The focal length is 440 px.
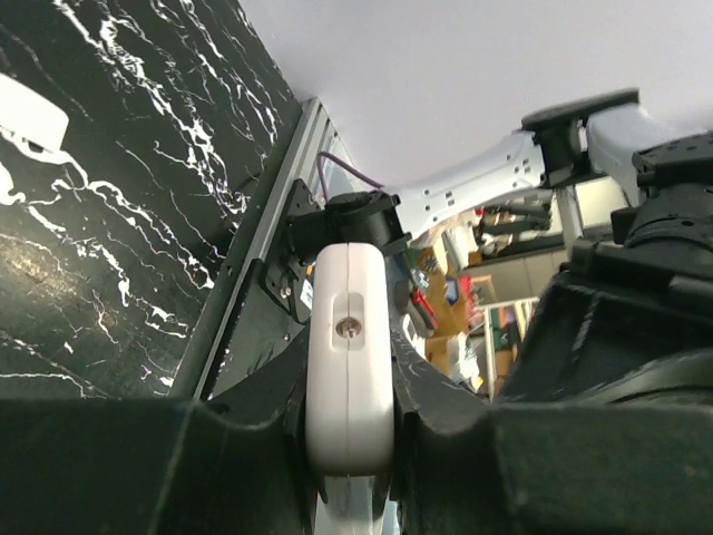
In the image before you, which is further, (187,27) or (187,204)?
(187,27)

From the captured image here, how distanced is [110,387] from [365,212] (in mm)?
296

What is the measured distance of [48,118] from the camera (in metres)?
0.309

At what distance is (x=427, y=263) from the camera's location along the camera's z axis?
0.954m

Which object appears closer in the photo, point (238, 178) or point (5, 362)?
point (5, 362)

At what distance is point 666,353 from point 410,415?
17.2cm

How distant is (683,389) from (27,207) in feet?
1.272

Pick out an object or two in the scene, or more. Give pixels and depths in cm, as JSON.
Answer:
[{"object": "screw", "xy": [349, 328], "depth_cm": 8.9}]

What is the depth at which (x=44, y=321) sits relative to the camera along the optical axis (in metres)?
0.280

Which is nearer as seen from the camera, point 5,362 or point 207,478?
point 207,478

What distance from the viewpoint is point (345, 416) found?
3.07 inches

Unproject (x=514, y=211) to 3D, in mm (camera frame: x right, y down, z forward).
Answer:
(520, -201, 1444)

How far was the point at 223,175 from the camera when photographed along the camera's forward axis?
1.574ft

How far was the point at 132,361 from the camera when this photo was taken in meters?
0.333

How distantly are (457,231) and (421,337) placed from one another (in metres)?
0.517

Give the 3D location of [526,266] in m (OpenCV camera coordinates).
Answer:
(1.679, -0.046, 4.322)

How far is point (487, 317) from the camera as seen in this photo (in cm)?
419.0

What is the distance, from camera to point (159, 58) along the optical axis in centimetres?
42.4
